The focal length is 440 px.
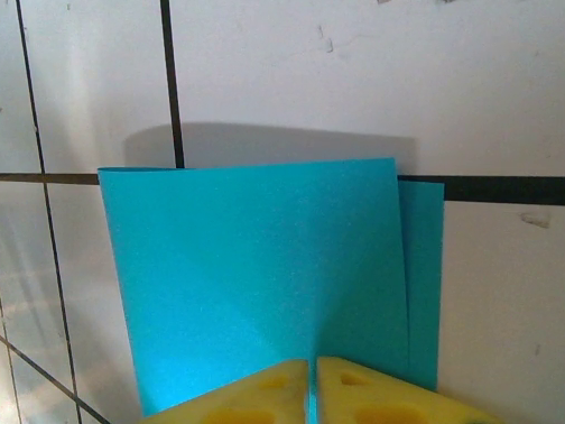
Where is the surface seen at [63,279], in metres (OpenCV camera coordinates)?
(-0.092, 0.029, 0.190)

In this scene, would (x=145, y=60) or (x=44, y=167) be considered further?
(x=44, y=167)

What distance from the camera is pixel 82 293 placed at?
178 mm

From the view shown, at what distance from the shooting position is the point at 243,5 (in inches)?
3.69

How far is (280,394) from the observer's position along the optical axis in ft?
0.241

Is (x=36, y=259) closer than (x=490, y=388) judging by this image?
No

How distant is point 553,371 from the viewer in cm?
6.2

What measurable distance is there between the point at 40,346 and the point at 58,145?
114mm

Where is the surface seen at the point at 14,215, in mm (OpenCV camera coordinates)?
(-132, 2, 223)

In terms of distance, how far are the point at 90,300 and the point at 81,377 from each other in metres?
0.045

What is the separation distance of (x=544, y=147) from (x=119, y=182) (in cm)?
9.8

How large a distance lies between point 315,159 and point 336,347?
0.037m

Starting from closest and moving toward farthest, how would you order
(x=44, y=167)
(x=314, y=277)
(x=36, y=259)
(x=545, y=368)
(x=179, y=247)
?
(x=545, y=368) → (x=314, y=277) → (x=179, y=247) → (x=44, y=167) → (x=36, y=259)

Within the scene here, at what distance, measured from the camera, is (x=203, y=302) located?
0.356 feet

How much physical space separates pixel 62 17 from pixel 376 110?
0.422 ft

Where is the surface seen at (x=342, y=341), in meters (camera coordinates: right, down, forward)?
(0.012, 0.025, 0.085)

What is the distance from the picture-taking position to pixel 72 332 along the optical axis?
0.193 m

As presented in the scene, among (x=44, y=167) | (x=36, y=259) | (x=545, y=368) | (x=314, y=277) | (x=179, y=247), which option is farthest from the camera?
(x=36, y=259)

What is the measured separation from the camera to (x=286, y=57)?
0.088 metres

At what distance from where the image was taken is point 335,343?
0.086 metres

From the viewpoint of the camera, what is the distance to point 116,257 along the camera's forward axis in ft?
0.420

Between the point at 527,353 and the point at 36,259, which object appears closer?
the point at 527,353

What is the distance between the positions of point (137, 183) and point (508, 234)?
0.086 metres
